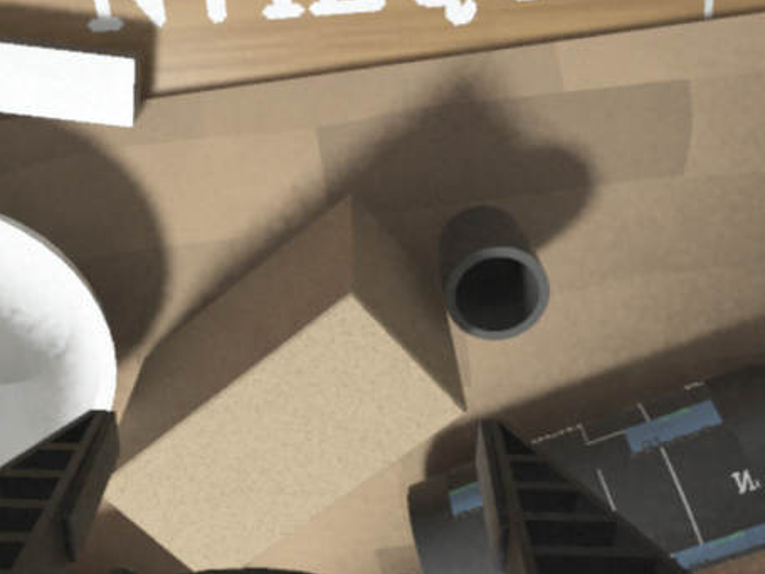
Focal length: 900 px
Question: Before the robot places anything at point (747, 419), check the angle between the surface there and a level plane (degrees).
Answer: 65

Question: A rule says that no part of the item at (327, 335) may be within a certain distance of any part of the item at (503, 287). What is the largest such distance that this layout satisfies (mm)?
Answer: 5

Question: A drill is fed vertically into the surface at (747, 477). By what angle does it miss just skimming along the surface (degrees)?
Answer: 58

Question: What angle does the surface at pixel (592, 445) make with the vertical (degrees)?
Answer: 4

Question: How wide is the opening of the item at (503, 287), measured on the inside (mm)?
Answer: 25

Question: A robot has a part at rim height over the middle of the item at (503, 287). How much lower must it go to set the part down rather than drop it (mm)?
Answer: 29

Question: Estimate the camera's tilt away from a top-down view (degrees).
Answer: 27

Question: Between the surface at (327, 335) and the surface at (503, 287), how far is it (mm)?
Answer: 83

